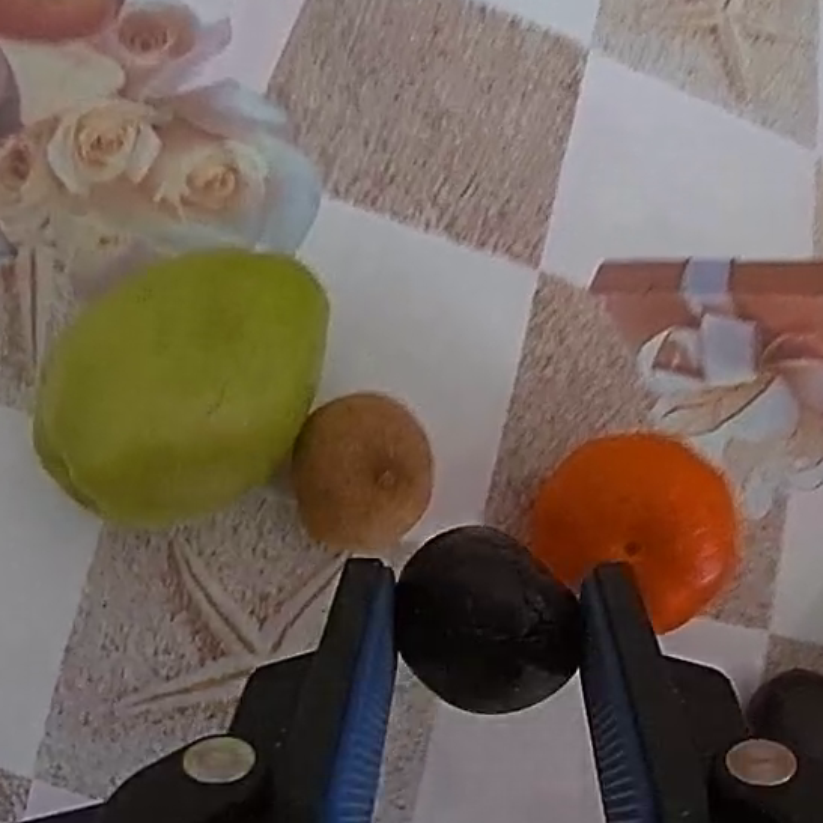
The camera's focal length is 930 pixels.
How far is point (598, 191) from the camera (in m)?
0.203
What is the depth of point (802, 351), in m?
0.206
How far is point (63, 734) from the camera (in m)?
0.137
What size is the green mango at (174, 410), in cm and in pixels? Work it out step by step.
Physical span ~ 4.3 cm
Endpoints: (159, 529), (196, 252)
Span in pixels = sqrt((196 - 159)**2 + (529 - 252)**2) = 279 px
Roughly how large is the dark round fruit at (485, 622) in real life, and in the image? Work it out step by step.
Physical span ~ 2.3 cm
Endpoints: (426, 688), (540, 564)
Span in pixels = sqrt((540 - 426)**2 + (688 - 564)**2) = 168 px
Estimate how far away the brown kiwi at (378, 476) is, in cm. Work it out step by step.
Physical span ~ 2.4 cm
Endpoints: (288, 476), (434, 476)
Span in pixels = 434 - 288 = 146 px
Distance = focal length * physical span / span in pixels = 930 * 2.4 / 146 = 15.3 cm
